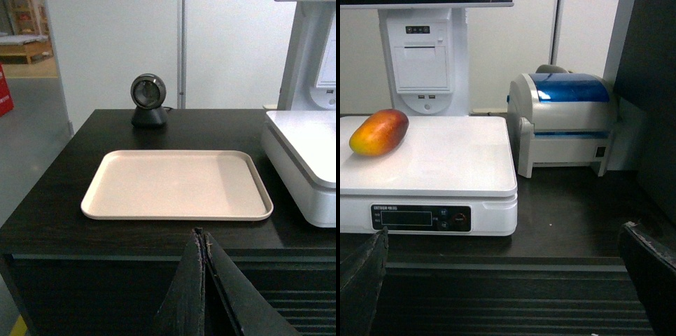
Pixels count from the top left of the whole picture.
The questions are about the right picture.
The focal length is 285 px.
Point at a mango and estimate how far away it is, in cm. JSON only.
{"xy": [379, 133], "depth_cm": 41.6}
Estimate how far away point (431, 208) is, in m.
0.367
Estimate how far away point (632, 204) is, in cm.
47.6
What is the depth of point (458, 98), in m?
0.654
